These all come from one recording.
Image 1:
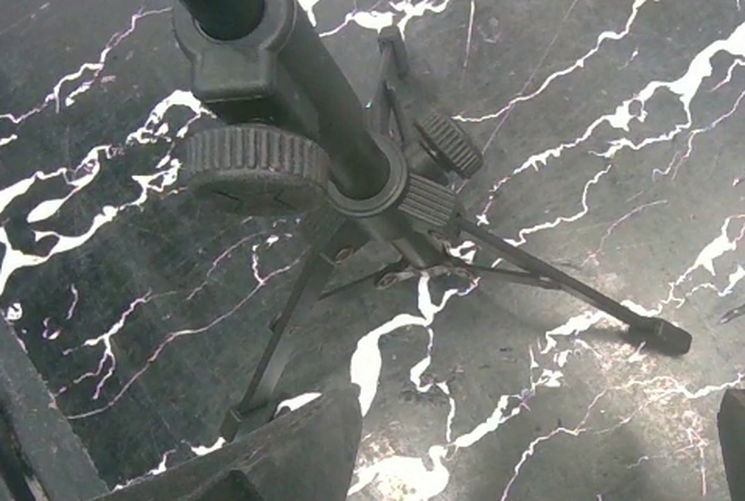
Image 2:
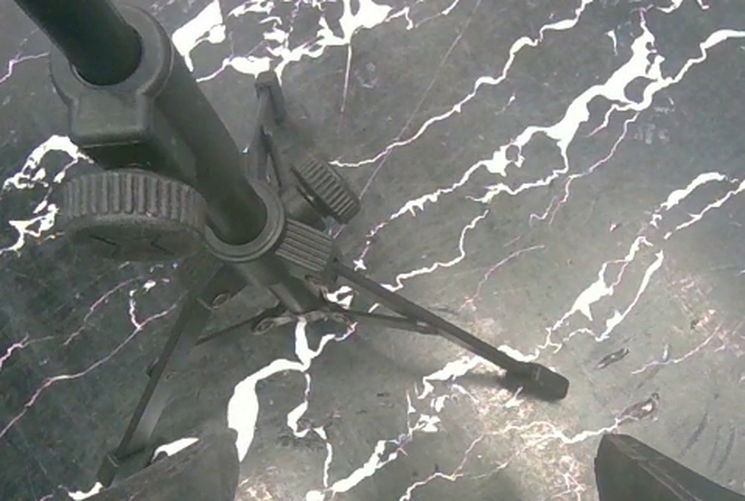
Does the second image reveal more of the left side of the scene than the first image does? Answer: no
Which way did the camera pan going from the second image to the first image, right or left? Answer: left
